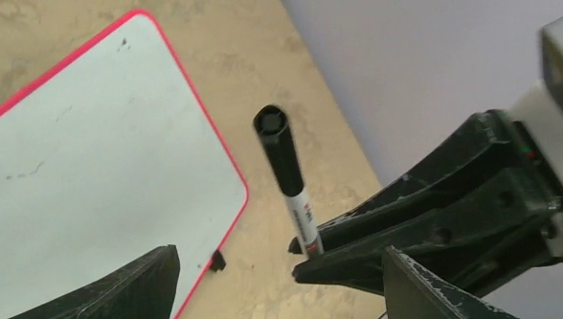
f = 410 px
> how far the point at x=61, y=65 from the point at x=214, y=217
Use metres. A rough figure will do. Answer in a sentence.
The point at x=61, y=65 and the point at x=214, y=217 sit about 0.26 metres from each other.
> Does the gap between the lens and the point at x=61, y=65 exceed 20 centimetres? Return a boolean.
True
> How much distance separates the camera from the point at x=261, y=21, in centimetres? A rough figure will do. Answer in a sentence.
Along the camera's viewing axis, the point at x=261, y=21 is 87 centimetres out.
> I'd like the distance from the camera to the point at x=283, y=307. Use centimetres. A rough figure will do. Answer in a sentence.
The depth of the point at x=283, y=307 is 61 centimetres.
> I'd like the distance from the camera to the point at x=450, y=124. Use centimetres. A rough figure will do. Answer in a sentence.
From where the picture was taken, the point at x=450, y=124 is about 74 centimetres away.
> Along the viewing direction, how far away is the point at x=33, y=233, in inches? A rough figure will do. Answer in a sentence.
From the viewpoint of this photo, the point at x=33, y=233 is 14 inches away.
